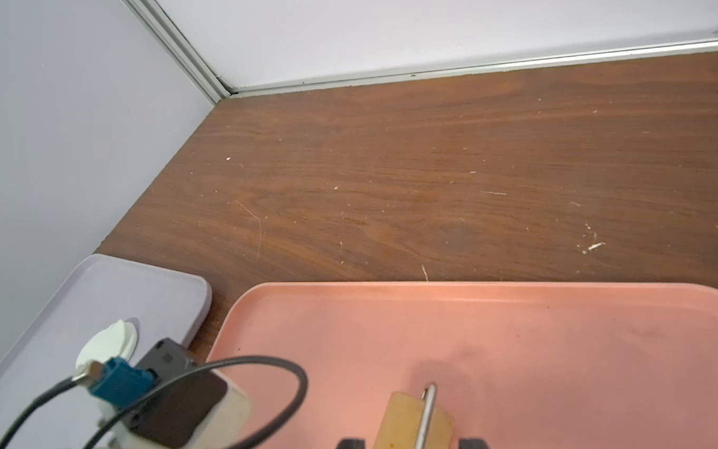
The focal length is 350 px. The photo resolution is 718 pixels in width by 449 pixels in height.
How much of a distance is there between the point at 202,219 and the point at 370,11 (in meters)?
0.321

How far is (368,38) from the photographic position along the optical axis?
487mm

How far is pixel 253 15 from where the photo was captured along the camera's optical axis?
56.3 cm

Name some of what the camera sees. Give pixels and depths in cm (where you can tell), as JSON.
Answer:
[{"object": "wooden roller", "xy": [391, 448], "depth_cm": 20.0}, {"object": "lilac tray", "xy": [54, 356], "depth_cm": 44.7}, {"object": "pink tray", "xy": [584, 377], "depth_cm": 18.9}, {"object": "round white disc", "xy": [108, 347]}]

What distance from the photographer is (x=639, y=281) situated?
0.203 m

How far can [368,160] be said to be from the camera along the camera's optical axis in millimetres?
402

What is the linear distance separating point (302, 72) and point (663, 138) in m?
0.498

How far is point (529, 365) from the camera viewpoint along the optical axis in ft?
0.678

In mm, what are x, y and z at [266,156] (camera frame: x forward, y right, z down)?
(508, -122, -83)

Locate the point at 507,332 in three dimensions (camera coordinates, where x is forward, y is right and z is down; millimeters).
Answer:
(224, 101, 69)

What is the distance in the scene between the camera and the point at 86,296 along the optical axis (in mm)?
492

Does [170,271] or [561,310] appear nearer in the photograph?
[561,310]

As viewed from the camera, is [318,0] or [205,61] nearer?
[318,0]

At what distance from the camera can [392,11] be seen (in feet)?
1.453

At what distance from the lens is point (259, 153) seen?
0.521m

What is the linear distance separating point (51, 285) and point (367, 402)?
1.898 feet

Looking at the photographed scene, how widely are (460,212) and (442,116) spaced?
5.35 inches
